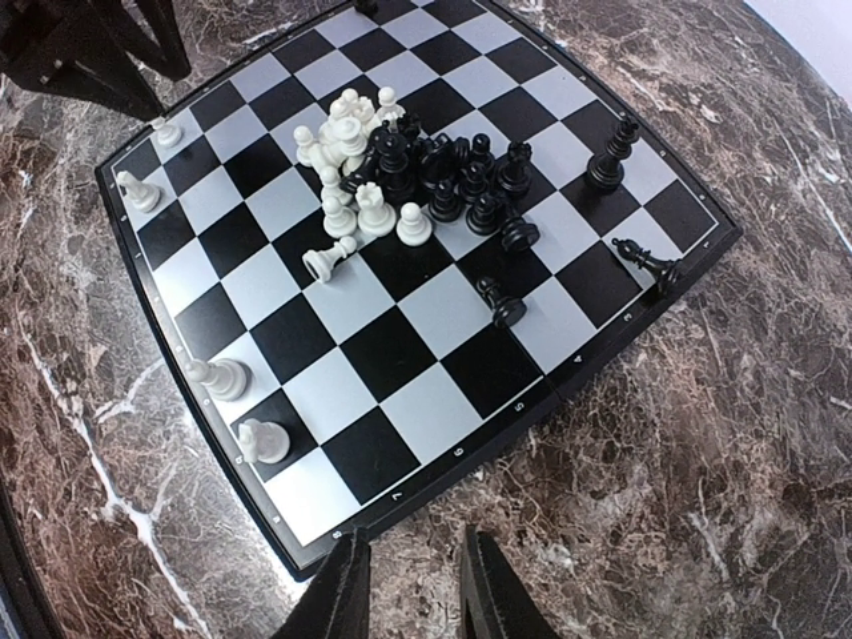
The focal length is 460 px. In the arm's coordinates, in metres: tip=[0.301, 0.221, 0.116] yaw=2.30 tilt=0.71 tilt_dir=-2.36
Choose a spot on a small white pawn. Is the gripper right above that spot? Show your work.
Small white pawn: at (222, 378)
Where the gripper would land: (427, 501)
Error right in the picture ≈ -0.089 m
Error up in the picture ≈ 0.051 m
Picture right, in the arm's axes = (cos(yaw), sin(yaw)) = (cos(2.30), sin(2.30)) = (-0.666, 0.746)
Picture up, in the arm's axes = (-sin(yaw), cos(yaw)) = (-0.746, -0.666)
Move = error right * picture right + error up * picture up = -0.089 * (-0.666, 0.746) + 0.051 * (-0.746, -0.666) = (0.021, -0.100) m
Goal = tip + move = (0.301, 0.221) + (0.021, -0.100) = (0.322, 0.121) m
Distance to move = sqrt(0.021^2 + (-0.100)^2) = 0.102 m
Lined up (within 0.02 m)? 0.102 >= 0.02, so no
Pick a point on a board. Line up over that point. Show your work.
Board: at (386, 372)
Where the gripper would land: (427, 501)
Error right in the picture ≈ -0.017 m
Error up in the picture ≈ 0.055 m
Picture right, in the arm's axes = (cos(yaw), sin(yaw)) = (cos(2.30), sin(2.30)) = (-0.666, 0.746)
Picture up, in the arm's axes = (-sin(yaw), cos(yaw)) = (-0.746, -0.666)
Move = error right * picture right + error up * picture up = -0.017 * (-0.666, 0.746) + 0.055 * (-0.746, -0.666) = (-0.030, -0.049) m
Goal = tip + move = (0.301, 0.221) + (-0.030, -0.049) = (0.271, 0.172) m
Distance to move = sqrt((-0.030)^2 + (-0.049)^2) = 0.057 m
Lined up before moving (within 0.02 m)? 0.057 >= 0.02, so no
